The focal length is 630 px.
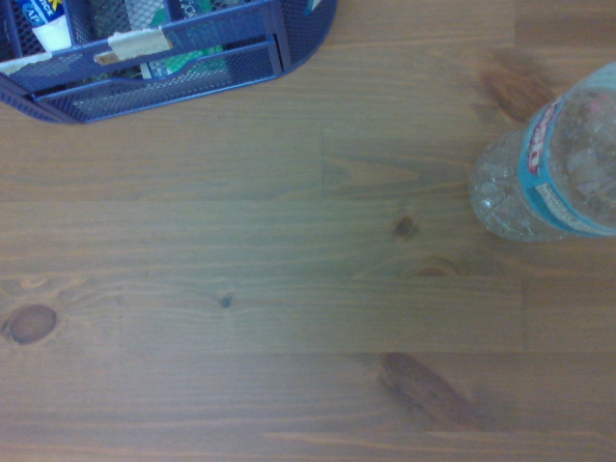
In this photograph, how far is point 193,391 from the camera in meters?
0.367

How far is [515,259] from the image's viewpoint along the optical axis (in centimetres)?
36.8

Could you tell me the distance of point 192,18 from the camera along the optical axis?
27.3cm

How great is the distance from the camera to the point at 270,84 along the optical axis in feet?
1.221

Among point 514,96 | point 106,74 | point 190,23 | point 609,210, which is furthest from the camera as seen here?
point 514,96

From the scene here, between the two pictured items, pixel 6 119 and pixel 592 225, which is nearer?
pixel 592 225

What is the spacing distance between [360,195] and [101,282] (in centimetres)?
16.0

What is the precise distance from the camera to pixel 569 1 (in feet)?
1.229

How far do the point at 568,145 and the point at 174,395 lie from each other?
255 millimetres

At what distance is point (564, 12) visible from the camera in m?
0.374

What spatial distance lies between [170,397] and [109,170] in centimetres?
13.7

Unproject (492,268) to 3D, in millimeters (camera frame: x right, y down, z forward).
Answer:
(107, 22, 368)

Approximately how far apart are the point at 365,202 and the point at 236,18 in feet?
0.443

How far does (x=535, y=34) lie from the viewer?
374mm

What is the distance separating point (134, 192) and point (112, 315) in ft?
0.239

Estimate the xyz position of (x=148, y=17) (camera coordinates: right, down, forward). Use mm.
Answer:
(-88, -118, 349)

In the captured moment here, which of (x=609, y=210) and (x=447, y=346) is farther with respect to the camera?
(x=447, y=346)

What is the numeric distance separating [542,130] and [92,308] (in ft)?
0.864

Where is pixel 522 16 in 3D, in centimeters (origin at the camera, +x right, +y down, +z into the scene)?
(12.7, -12.8, 37.4)

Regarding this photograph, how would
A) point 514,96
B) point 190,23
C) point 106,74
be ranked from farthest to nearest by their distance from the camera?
point 514,96 → point 106,74 → point 190,23

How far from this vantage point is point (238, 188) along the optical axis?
370 mm

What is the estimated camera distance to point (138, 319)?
369mm
